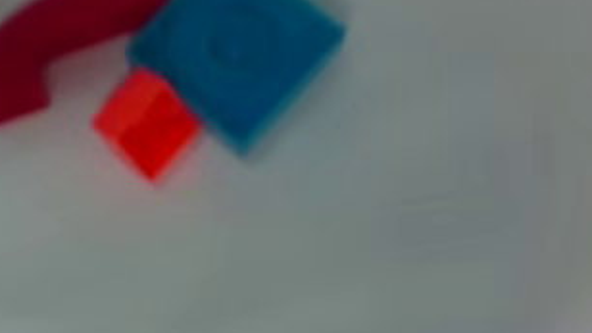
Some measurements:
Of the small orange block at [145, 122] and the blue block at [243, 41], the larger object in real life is the blue block.
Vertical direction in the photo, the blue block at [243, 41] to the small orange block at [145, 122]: down.
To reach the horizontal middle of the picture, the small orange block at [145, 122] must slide right.
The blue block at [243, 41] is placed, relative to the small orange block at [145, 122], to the right in this shot.
